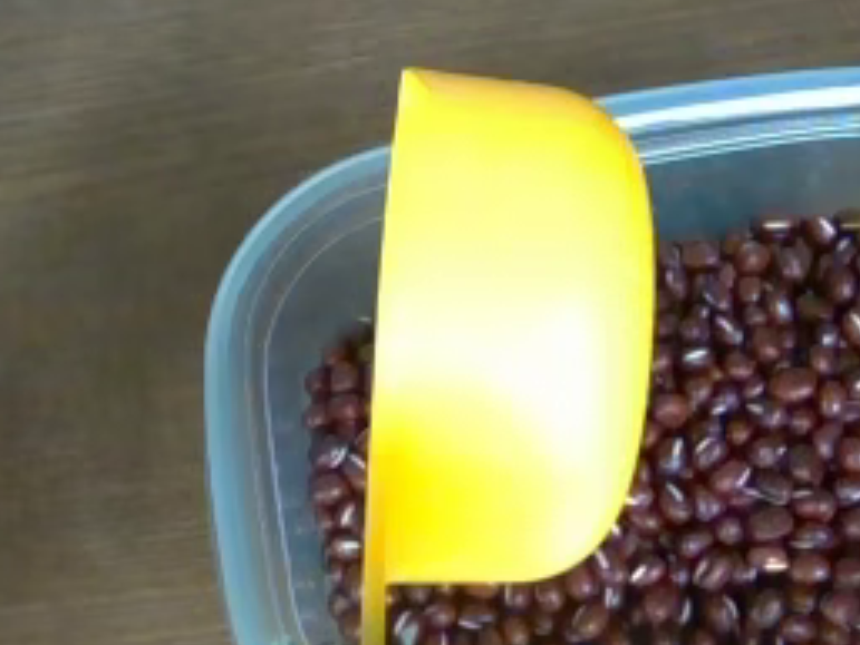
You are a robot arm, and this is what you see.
A grasp on the yellow scoop requires a jaw opening of about 2.8 centimeters.
The estimated length of the yellow scoop is 5.4 centimeters.
The range from the camera to the yellow scoop is 10.8 centimeters.
